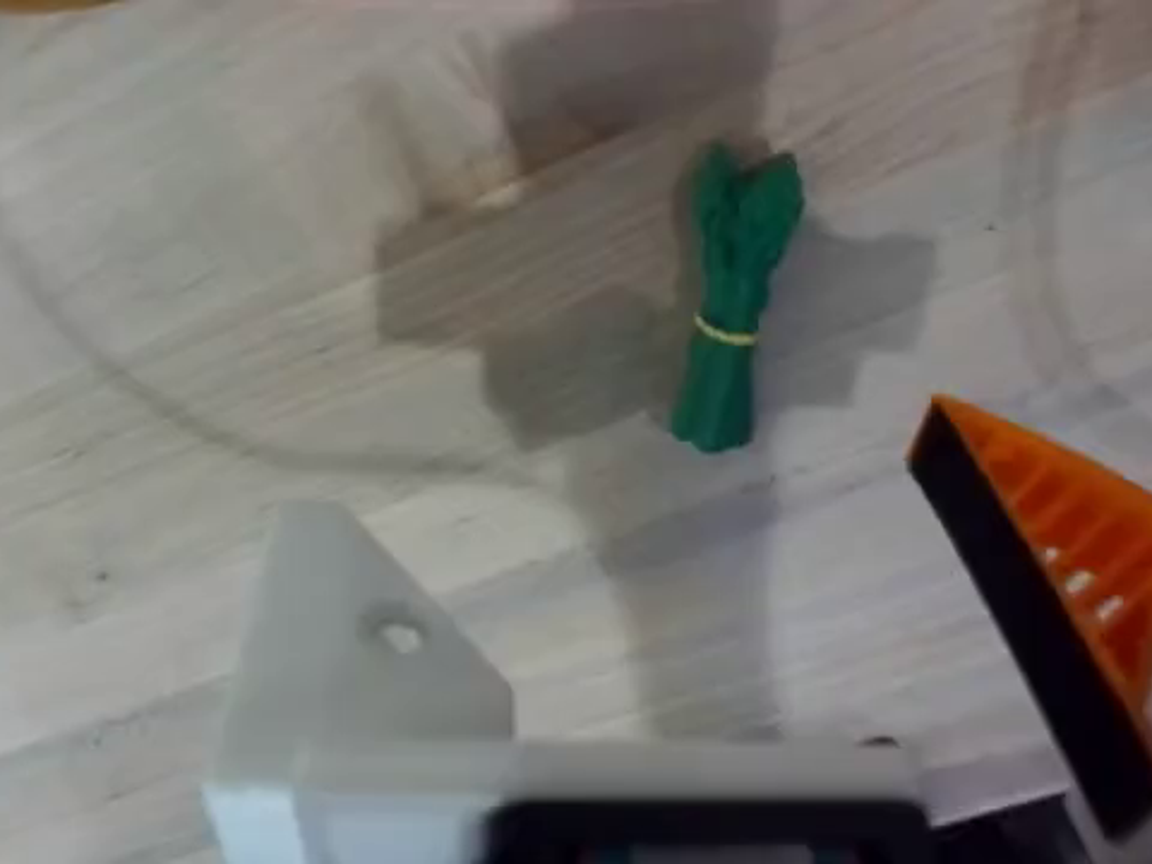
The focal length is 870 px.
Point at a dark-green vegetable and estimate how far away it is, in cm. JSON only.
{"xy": [735, 303], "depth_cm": 26.9}
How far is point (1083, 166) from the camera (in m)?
0.277
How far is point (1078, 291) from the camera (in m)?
0.291
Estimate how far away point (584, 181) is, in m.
0.280
